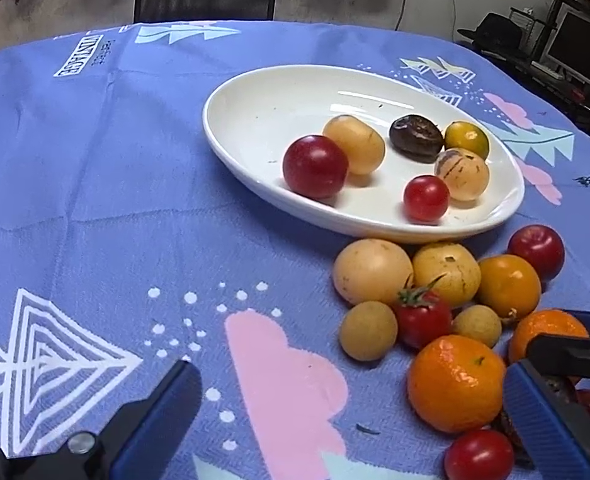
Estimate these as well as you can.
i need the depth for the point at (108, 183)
246 mm

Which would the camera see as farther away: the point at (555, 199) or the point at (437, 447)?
the point at (555, 199)

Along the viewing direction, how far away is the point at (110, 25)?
1078 mm

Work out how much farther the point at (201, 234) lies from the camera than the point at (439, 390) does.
85 mm

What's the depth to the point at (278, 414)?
152 mm

